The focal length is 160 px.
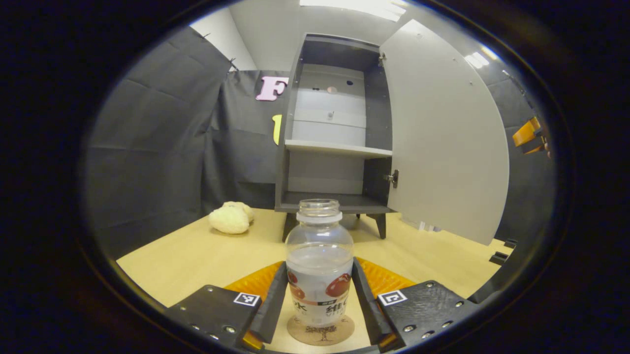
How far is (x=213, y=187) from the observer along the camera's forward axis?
54.9 centimetres

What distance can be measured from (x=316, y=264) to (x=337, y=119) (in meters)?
0.338

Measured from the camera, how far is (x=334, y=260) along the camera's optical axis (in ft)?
0.332

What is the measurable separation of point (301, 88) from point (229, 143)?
37.9 centimetres

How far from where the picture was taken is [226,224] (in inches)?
12.12

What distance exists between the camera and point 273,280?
93 mm

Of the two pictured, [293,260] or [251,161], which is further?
[251,161]

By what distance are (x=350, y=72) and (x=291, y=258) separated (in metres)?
0.484

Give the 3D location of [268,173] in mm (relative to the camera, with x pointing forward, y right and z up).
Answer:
(577, -177, 27)

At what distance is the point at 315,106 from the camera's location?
0.329 meters

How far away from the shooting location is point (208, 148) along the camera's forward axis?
0.525m

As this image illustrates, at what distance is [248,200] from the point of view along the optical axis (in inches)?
22.71

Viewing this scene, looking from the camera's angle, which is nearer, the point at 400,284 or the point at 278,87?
the point at 400,284

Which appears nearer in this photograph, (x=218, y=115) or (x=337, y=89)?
(x=337, y=89)

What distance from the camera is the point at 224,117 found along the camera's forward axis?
1.719 ft

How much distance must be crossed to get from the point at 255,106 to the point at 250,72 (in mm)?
239

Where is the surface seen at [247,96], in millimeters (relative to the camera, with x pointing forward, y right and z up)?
(531, -285, 396)
